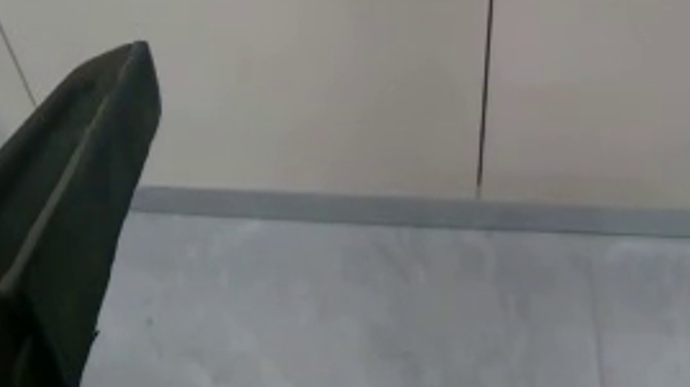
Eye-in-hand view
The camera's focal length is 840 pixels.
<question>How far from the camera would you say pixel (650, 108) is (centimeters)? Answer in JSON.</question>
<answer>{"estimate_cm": 68.1}</answer>
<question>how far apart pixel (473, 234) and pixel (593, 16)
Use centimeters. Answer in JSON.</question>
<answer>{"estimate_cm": 33.3}</answer>
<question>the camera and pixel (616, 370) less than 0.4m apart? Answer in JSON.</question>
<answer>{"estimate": false}</answer>
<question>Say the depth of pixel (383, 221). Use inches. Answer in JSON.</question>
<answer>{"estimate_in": 35.5}</answer>
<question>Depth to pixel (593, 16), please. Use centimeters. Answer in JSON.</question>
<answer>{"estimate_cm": 61.4}</answer>
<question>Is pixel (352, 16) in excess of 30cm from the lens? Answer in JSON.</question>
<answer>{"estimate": true}</answer>
